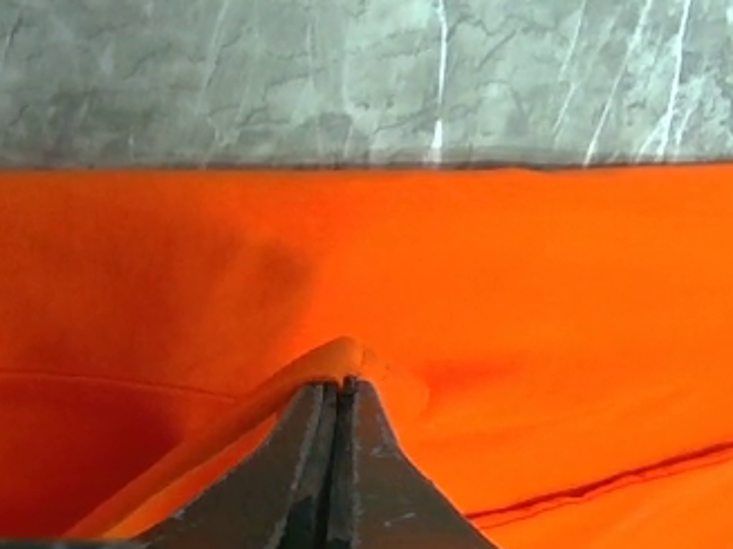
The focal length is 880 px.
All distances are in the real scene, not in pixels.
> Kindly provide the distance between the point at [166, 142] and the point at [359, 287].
65 mm
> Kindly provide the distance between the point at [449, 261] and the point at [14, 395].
116 mm
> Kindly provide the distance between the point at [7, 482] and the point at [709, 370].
277 mm
